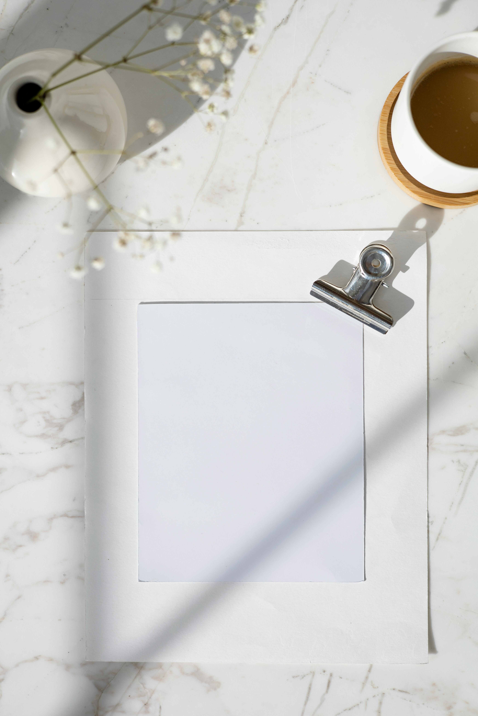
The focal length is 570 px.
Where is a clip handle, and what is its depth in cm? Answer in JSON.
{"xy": [370, 273], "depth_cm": 33.1}
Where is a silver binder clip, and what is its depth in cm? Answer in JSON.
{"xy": [361, 288], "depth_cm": 33.9}
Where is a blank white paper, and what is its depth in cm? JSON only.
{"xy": [249, 444], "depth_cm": 35.7}
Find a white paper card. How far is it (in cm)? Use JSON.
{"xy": [389, 462], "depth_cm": 35.6}
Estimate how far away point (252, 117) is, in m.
0.352
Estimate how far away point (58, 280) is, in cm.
36.1
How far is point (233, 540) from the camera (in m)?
0.358
